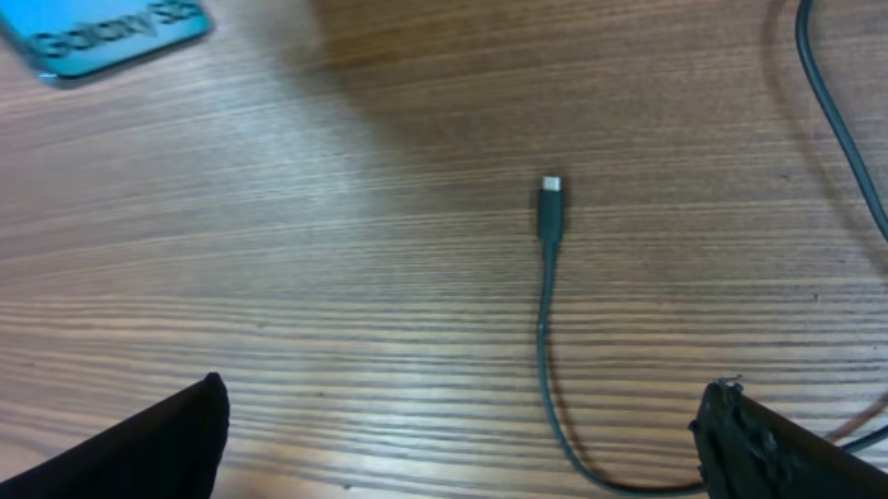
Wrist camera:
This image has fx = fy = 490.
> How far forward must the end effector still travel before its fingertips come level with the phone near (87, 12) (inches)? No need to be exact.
4
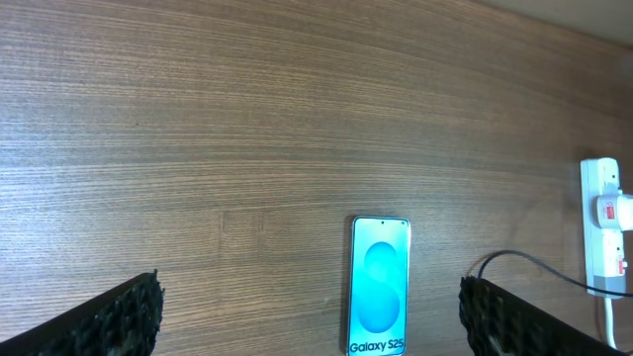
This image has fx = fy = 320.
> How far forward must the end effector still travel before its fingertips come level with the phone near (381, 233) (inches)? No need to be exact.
8
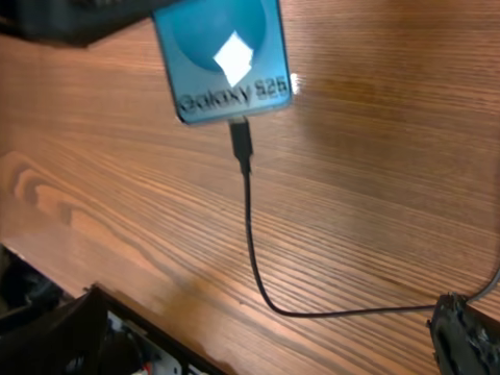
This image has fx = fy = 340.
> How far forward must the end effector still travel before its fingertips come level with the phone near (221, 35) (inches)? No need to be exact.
5
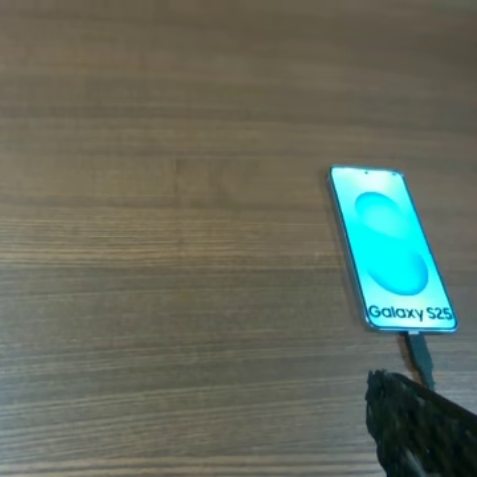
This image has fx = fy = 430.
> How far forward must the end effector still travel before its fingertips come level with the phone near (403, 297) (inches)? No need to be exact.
8
